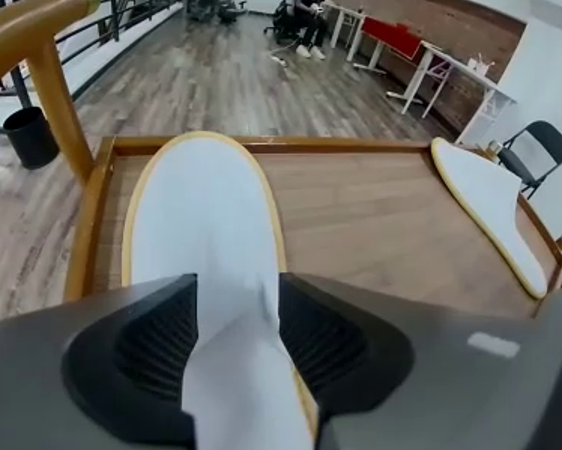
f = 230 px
Q1. Can you tell if the point at 377,77 is closer to the camera than the point at 54,74? True or false?
A1. false

Q2. Let me check the distance from the point at 377,77 to the point at 274,47.
A2. Looks like 1.59m.

Q3. For this image, is the point at 253,33 less than 6m away from the camera? True or false?
A3. true

Q4. what depth is the point at 116,133 at
A4. Somewhere near 0.99m.

Q5. Which is nearest the camera out of the point at 120,119 and the point at 301,85?
A5. That would be the point at 120,119.

